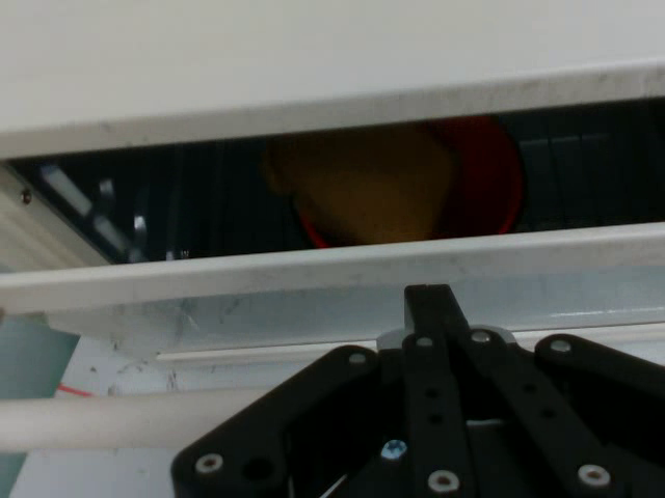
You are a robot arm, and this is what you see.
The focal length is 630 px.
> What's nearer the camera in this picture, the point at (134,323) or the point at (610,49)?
The point at (610,49).
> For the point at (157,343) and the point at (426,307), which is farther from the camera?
The point at (157,343).
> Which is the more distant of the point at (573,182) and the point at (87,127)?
The point at (573,182).
